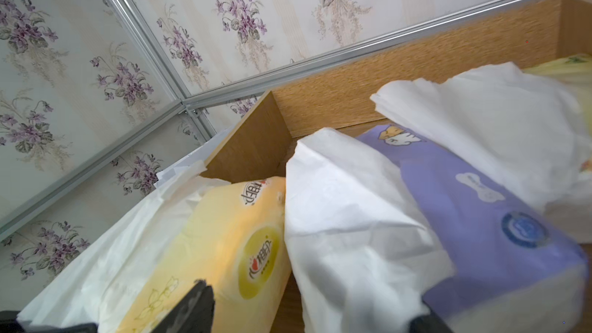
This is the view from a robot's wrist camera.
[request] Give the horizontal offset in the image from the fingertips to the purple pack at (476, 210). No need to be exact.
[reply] 0.08m right
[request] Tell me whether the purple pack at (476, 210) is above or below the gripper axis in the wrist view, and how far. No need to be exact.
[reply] 0.02m up
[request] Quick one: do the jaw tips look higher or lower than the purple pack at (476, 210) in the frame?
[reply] lower
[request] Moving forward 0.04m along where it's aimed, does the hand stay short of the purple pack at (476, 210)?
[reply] nope
